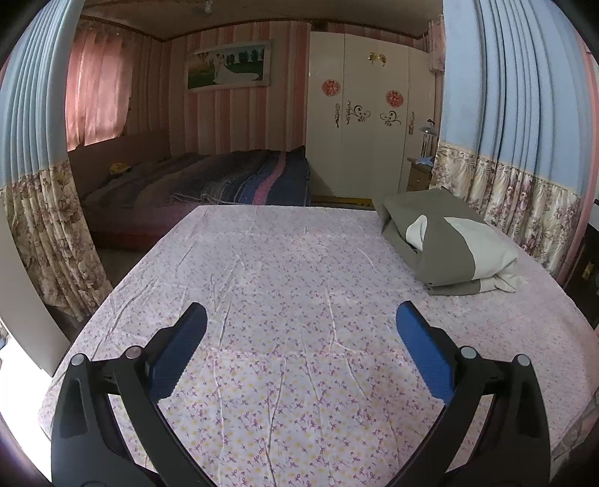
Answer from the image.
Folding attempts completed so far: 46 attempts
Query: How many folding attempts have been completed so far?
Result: So far, 46 folding attempts have been completed.
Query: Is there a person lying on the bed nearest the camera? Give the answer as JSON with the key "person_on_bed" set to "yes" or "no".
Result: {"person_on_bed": "no"}
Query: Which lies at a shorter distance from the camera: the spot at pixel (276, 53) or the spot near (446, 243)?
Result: the spot near (446, 243)
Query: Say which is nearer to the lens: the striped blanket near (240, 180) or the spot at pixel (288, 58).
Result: the striped blanket near (240, 180)
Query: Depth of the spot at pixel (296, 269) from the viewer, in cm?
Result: 40 cm
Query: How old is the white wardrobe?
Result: Can't tell from the photo.
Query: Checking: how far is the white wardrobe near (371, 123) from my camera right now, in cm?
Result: 240 cm
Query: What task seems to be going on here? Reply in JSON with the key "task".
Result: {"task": "handling or folding bedding on a bed"}
